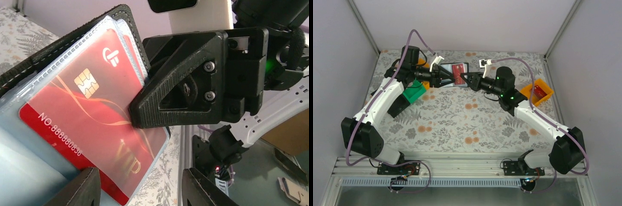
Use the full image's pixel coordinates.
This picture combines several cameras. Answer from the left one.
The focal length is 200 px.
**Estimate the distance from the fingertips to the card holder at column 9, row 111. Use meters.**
0.062 m

